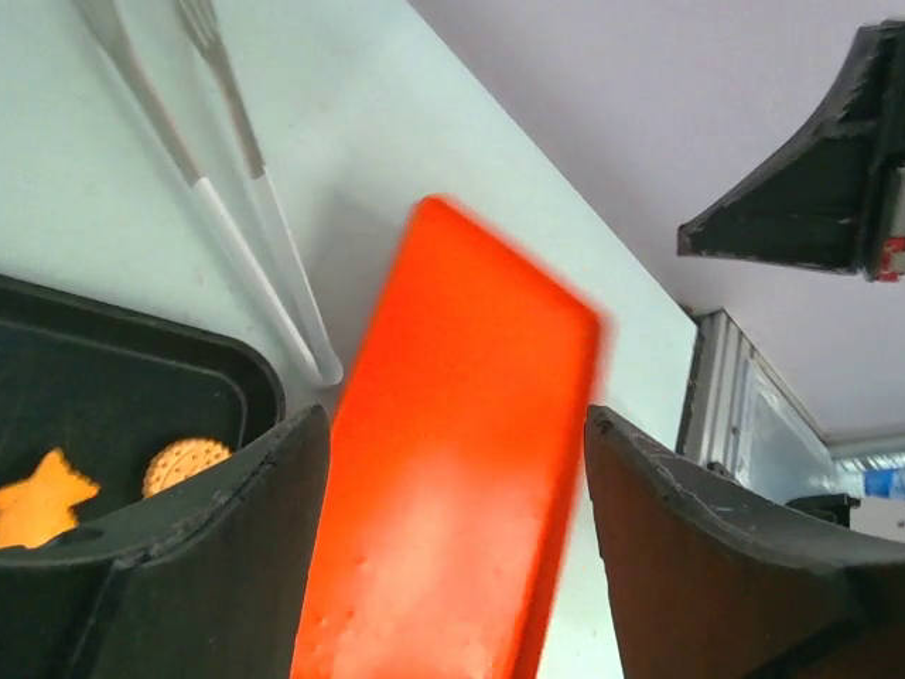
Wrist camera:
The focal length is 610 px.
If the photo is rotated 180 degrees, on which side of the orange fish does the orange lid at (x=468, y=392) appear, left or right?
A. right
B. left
B.

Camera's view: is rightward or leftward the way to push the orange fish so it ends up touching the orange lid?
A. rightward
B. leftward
A.

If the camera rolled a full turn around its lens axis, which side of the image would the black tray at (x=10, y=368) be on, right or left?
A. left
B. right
A.

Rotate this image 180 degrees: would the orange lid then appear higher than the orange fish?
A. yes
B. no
B.

